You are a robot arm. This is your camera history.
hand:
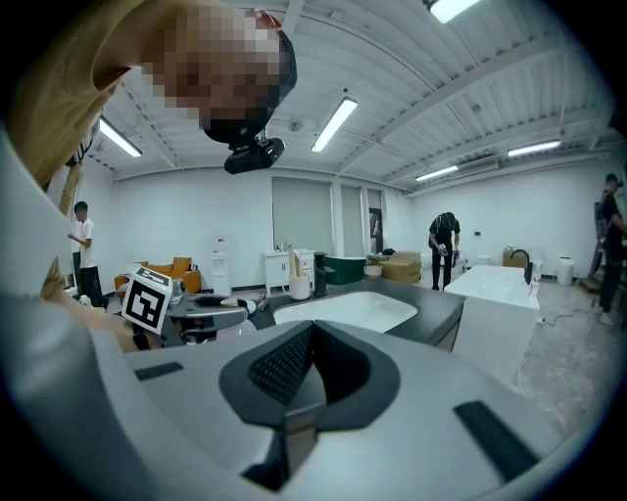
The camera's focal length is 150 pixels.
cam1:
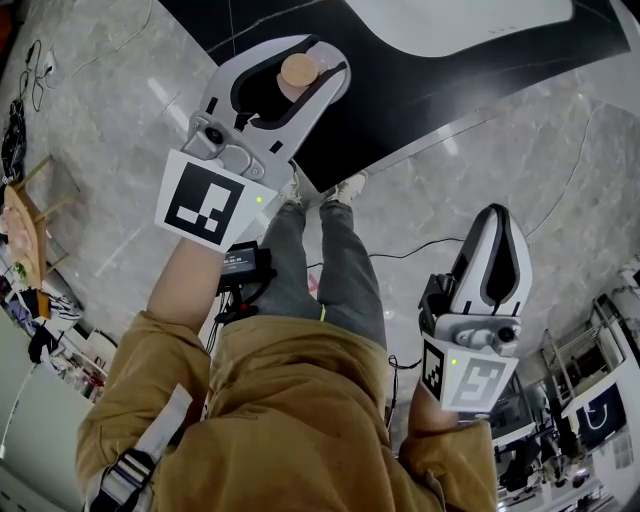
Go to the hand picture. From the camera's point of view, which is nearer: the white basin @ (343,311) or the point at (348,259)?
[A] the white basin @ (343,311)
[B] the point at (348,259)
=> A
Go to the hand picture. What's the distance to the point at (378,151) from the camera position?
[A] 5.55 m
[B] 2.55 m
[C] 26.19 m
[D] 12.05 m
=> B
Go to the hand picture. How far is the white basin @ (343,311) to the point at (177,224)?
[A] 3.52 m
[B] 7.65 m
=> A
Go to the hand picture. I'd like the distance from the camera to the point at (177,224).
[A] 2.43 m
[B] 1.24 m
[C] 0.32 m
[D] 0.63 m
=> A
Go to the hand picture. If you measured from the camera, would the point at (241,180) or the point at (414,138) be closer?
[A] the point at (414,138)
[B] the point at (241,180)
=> A
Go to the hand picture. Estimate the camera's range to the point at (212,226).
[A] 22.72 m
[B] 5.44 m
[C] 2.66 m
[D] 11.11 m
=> C
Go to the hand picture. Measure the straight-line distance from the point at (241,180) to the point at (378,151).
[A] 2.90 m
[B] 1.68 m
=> A
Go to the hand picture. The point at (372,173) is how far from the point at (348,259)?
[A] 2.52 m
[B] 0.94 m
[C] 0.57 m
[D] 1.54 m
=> A
